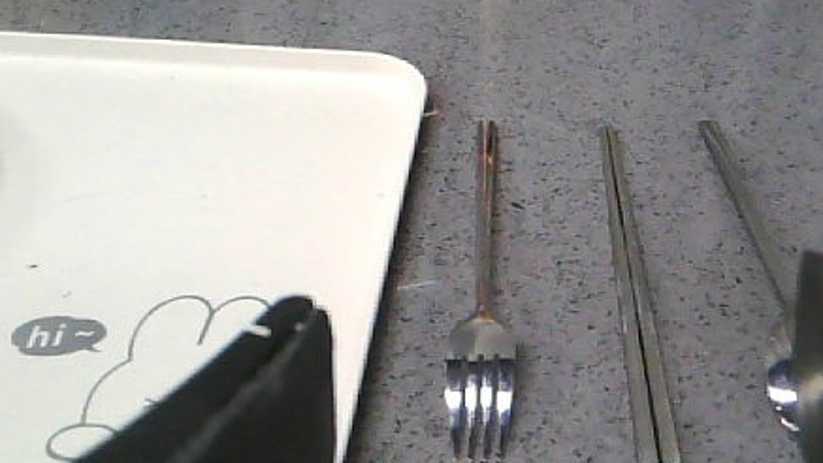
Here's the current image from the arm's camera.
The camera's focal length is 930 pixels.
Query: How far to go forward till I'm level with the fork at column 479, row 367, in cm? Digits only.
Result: 18
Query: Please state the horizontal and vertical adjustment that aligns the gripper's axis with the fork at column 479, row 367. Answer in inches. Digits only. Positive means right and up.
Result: -1, -5
